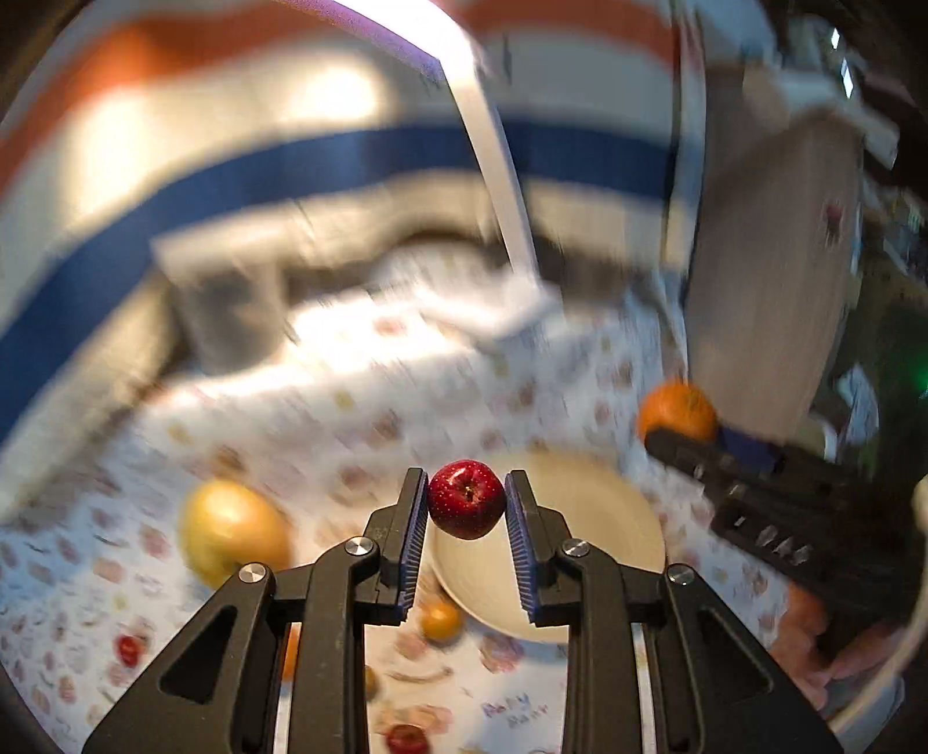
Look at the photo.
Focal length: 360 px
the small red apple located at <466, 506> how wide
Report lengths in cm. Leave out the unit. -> 2.7
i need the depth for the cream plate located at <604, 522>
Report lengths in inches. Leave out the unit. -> 11.2
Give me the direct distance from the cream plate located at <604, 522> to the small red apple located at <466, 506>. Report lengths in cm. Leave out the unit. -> 23.1
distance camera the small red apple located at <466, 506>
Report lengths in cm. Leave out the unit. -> 10.9
